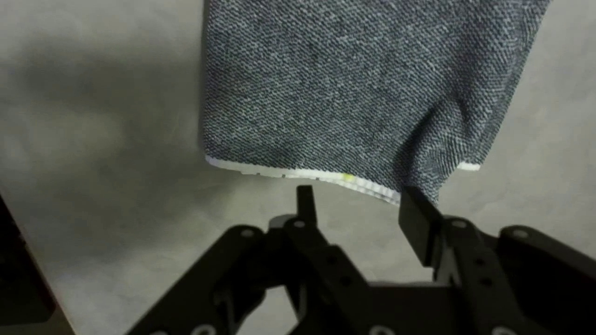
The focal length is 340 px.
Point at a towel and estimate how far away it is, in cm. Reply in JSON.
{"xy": [359, 89], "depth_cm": 29.6}
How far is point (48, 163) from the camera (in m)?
0.331
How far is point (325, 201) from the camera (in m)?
0.388
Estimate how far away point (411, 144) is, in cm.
32.5
